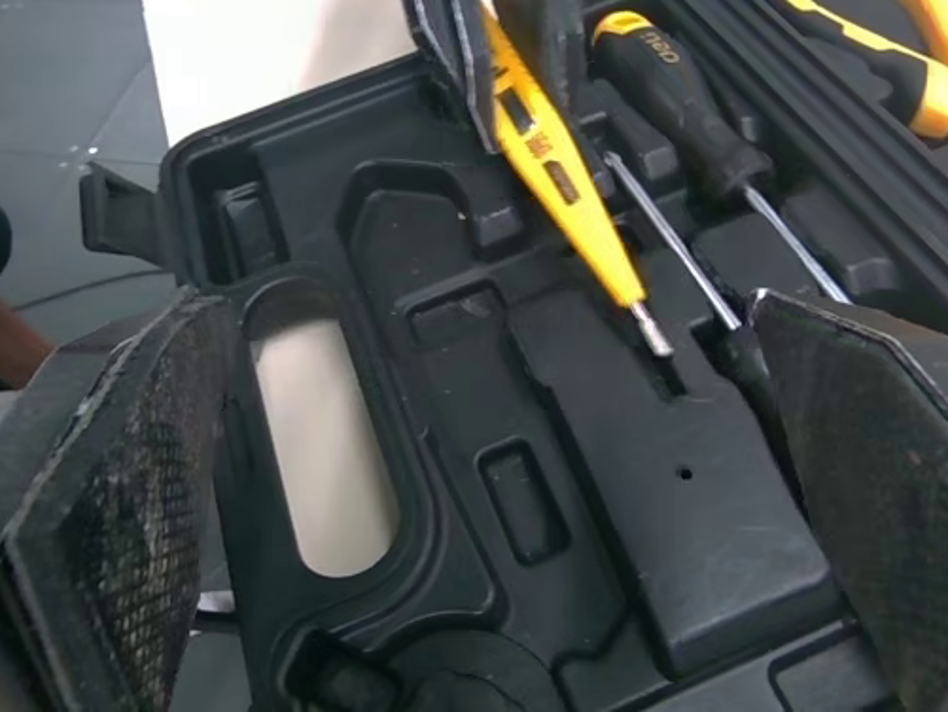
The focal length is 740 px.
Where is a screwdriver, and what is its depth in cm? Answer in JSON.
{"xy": [532, 135], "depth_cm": 21.3}
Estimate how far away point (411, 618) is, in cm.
15.7
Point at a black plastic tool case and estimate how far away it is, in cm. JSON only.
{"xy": [604, 550], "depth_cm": 16.5}
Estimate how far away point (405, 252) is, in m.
0.224
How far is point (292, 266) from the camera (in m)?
0.213
